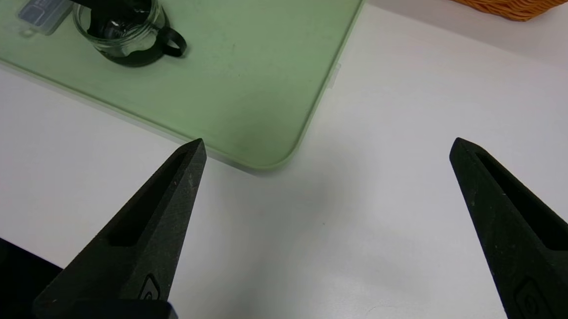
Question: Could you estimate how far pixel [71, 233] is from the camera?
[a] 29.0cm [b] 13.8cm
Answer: a

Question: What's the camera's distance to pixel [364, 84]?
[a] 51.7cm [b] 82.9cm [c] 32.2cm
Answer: c

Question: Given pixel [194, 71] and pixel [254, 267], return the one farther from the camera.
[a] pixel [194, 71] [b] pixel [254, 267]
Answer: a

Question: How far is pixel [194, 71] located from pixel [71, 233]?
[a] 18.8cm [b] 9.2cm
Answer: a

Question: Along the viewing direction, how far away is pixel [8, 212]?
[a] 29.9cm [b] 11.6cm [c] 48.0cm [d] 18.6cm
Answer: a

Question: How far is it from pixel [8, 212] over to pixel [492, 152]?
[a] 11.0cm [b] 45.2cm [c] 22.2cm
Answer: b

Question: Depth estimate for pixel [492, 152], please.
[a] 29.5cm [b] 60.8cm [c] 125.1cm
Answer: a

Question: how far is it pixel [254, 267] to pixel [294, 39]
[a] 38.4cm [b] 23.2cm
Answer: b

